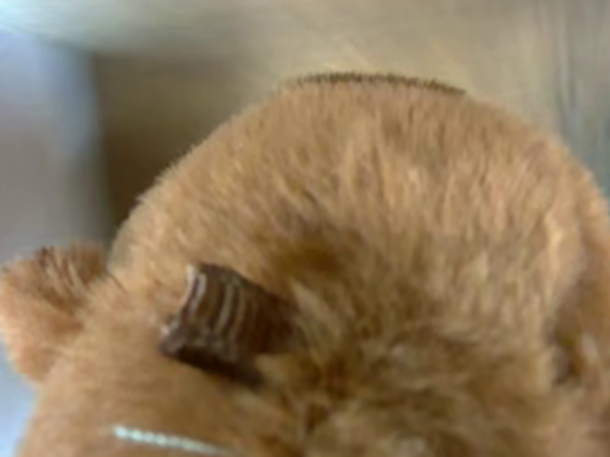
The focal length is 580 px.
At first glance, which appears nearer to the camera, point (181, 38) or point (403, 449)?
point (403, 449)

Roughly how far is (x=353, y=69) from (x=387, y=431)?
13.4 cm

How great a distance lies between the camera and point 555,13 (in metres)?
0.161

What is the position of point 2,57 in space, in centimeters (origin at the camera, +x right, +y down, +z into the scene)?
(-9.4, -5.3, 18.1)

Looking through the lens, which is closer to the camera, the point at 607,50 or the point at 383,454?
the point at 383,454

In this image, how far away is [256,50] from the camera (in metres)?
0.172

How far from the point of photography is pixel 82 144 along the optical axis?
0.184 m

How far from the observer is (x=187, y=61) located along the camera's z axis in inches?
6.91

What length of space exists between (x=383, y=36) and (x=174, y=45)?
0.063 meters

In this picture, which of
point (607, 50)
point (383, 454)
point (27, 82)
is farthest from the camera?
point (27, 82)

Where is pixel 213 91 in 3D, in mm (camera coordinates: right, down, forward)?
(-28, -42, 176)

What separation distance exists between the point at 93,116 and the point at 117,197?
0.087 ft

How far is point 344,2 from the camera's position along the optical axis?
16.7 cm

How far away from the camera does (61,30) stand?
0.178 m

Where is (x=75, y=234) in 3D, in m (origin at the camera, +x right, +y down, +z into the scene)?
(-0.075, 0.002, 0.190)

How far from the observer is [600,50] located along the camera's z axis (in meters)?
0.161

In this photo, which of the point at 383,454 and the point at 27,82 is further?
the point at 27,82

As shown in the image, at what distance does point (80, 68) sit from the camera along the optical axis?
17.9 cm

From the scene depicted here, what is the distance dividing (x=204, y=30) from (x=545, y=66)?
100 millimetres

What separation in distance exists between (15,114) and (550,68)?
0.164 metres

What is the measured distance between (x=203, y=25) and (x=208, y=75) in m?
0.014

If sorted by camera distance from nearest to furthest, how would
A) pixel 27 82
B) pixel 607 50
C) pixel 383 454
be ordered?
1. pixel 383 454
2. pixel 607 50
3. pixel 27 82

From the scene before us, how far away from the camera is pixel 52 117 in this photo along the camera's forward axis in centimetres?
18.3
